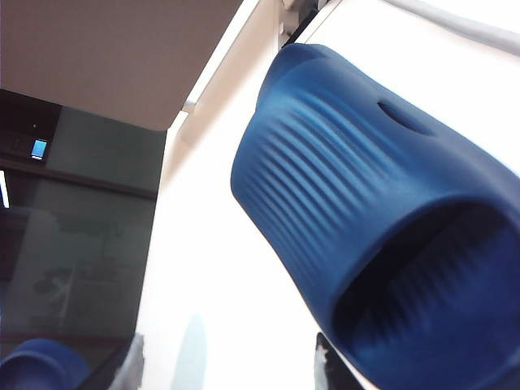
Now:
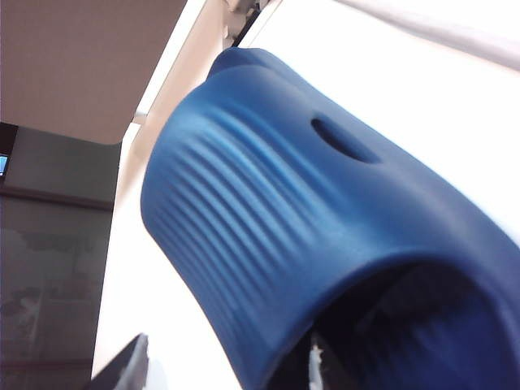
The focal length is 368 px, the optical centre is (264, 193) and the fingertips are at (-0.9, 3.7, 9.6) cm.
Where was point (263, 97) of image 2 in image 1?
[339, 84]
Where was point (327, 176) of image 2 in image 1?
[395, 143]
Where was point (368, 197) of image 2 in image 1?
[425, 160]
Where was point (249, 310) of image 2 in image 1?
[327, 244]
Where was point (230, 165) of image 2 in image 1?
[316, 135]
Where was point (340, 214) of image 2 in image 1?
[406, 169]
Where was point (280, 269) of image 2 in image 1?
[357, 210]
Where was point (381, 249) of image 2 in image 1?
[438, 192]
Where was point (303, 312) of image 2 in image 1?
[374, 240]
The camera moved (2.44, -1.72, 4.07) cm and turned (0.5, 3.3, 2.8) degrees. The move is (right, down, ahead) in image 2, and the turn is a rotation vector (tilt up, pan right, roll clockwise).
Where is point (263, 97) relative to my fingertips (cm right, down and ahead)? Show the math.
Same point in image 1: (339, 84)
Lens distortion: small
Without the rotation = (339, 84) rotated by (-0.5, -3.3, -2.8) degrees = (312, 86)
Parallax in x = 312 - 263 = 49 px
Pixels from centre = 312 - 264 = 48 px
Depth = (focal length * move right - pixels from centre * move ahead) / parallax = (368 * 2.44 - 48 * 4.07) / 49 = (897.92 - 195.36) / 49 = 702.56 / 49 = 14.3 cm
Right of the camera = (x - centre x) * depth / focal length = (263 - 264) * 14.3 / 368 = 0.0 cm
Down from the camera = (y - centre y) * depth / focal length = (97 - 193) * 14.3 / 368 = -3.7 cm
From the fingertips = (right, down, depth) - fingertips = (0.0, -3.7, 14.3) - (-0.9, 3.7, 9.6) = (0.9, -7.4, 4.7) cm
Would the fingertips close on that exact spot? no
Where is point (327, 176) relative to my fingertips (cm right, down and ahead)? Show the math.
Same point in image 1: (395, 143)
Lens distortion: small
Without the rotation = (395, 143) rotated by (-0.5, -3.3, -2.8) degrees = (369, 141)
Parallax in x = 369 - 327 = 42 px
Pixels from centre = 369 - 264 = 105 px
Depth = (focal length * move right - pixels from centre * move ahead) / parallax = (368 * 2.44 - 105 * 4.07) / 42 = (897.92 - 427.35) / 42 = 470.57 / 42 = 11.2 cm
Right of the camera = (x - centre x) * depth / focal length = (327 - 264) * 11.2 / 368 = 1.9 cm
Down from the camera = (y - centre y) * depth / focal length = (176 - 193) * 11.2 / 368 = -0.5 cm
From the fingertips = (right, down, depth) - fingertips = (1.9, -0.5, 11.2) - (-0.9, 3.7, 9.6) = (2.8, -4.2, 1.6) cm
Would the fingertips close on that exact spot? no
